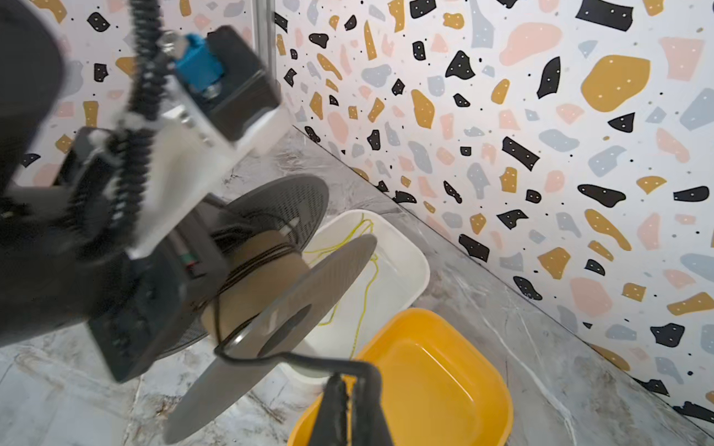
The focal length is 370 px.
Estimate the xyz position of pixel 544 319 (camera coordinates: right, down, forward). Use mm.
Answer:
(286, 135, 594)

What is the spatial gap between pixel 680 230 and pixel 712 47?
19.4 centimetres

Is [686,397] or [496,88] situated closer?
[496,88]

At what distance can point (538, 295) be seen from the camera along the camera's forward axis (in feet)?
2.03

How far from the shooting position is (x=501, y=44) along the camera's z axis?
45.5 centimetres

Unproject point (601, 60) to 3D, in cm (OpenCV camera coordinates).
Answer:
(26.9, -16.9, 40.0)

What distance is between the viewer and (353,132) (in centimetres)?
71.0

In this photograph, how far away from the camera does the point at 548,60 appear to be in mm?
432

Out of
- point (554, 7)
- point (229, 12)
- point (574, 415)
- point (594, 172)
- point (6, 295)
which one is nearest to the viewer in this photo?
point (6, 295)

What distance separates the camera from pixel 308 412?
402mm

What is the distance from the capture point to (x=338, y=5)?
58.1cm

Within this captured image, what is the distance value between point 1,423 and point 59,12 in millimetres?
471

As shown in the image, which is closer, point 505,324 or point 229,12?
point 505,324

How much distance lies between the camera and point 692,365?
51.4 cm

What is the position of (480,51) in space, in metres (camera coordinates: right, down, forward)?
(0.163, -0.215, 0.476)

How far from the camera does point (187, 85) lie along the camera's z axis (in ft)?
0.44

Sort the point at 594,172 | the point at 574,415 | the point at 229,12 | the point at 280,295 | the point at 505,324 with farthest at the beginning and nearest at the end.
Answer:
the point at 229,12, the point at 505,324, the point at 574,415, the point at 594,172, the point at 280,295

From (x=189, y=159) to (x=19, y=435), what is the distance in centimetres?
45.4

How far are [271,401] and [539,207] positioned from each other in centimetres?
43.2

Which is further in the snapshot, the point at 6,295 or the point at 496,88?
the point at 496,88

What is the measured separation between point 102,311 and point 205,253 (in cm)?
4.9

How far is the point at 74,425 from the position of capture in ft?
1.39

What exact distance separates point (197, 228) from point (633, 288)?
1.833ft
